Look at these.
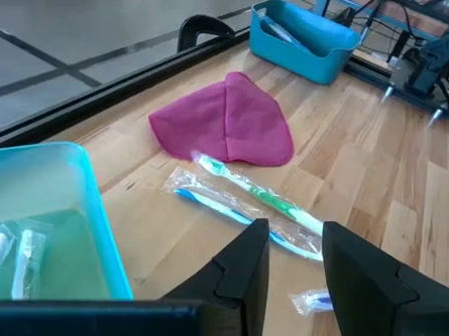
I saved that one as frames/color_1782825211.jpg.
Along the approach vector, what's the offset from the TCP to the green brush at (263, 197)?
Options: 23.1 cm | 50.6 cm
23.1 cm
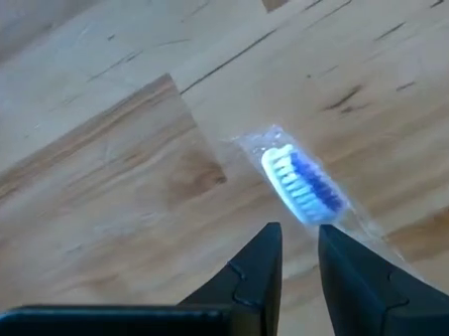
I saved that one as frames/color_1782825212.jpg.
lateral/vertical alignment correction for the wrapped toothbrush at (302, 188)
0.2 cm right, 1.6 cm up.
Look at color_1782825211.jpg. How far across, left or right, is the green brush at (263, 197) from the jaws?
1.5 cm left.
